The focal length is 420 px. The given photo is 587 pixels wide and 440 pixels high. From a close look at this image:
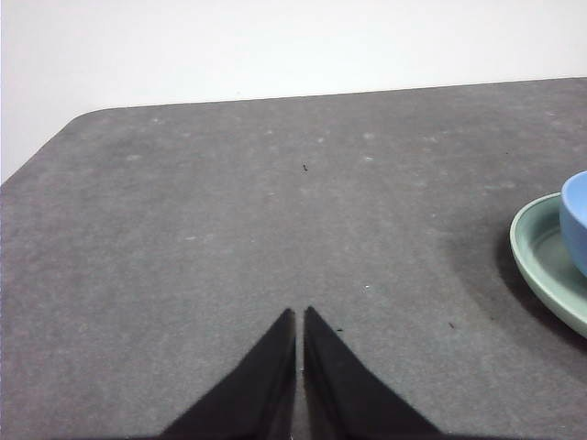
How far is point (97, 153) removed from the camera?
0.526m

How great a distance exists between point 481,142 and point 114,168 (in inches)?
17.36

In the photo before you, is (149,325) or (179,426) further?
(149,325)

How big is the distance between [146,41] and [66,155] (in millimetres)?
222

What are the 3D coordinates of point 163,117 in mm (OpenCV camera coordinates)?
(-208, -157, 635)

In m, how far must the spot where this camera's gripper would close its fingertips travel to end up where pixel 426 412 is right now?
0.139

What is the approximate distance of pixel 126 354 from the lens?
0.261 meters

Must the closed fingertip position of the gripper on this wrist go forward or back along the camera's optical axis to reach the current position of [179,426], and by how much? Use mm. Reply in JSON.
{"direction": "back", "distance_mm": 54}

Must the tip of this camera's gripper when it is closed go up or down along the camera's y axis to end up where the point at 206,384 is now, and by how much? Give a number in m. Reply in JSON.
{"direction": "down", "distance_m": 0.065}

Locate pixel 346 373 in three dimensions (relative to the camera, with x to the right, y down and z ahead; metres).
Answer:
(0.009, 0.031, 0.084)

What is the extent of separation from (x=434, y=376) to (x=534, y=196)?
9.74 inches

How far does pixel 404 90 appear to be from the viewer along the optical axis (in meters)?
0.705

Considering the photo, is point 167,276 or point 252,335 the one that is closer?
point 252,335

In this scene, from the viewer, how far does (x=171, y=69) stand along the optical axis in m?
0.651

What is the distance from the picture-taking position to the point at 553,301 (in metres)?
0.255

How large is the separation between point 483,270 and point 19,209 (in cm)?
43.1

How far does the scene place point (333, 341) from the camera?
0.099m

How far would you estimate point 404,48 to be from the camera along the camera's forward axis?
2.199ft

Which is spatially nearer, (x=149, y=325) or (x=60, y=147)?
(x=149, y=325)

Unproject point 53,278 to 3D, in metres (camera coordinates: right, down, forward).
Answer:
(-0.191, 0.045, 0.325)

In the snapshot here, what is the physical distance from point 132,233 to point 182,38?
38.4 cm

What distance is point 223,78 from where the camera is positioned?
66.6cm

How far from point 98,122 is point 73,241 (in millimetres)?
327

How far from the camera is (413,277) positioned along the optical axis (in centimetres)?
31.1

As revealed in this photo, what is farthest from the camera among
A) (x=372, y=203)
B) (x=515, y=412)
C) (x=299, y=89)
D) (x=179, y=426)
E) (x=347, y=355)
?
(x=299, y=89)

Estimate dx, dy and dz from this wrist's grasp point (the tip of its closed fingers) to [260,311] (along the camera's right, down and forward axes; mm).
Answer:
(-28, 33, 164)

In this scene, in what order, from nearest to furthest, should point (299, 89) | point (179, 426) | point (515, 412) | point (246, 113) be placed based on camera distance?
1. point (179, 426)
2. point (515, 412)
3. point (246, 113)
4. point (299, 89)
